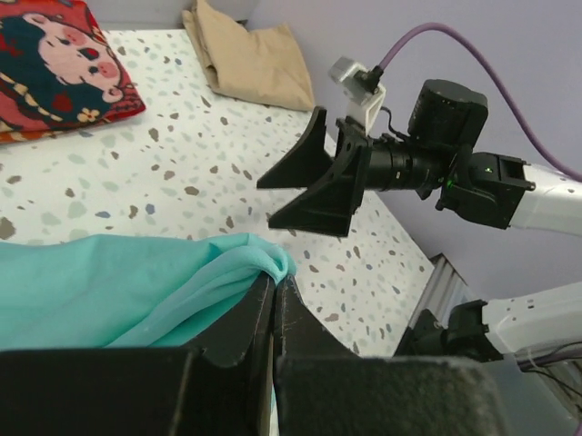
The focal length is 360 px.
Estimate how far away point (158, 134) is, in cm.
52.0
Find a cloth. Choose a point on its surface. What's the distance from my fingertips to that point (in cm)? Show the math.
Where the fingertips would meet: pixel (277, 279), depth ~ 14.8 cm
Cloth: pixel (257, 65), depth ~ 71.7 cm
Ahead = object depth - fingertip depth = 71.7 - 14.8 = 56.9 cm
Right of the fingertips ~ -7.1 cm
Down from the fingertips ~ -34.0 cm
Total distance = sqrt(ahead**2 + right**2 + down**2) = sqrt(56.9**2 + (-7.1)**2 + (-34.0)**2) = 66.7 cm
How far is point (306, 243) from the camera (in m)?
0.59
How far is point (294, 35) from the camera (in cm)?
81.5
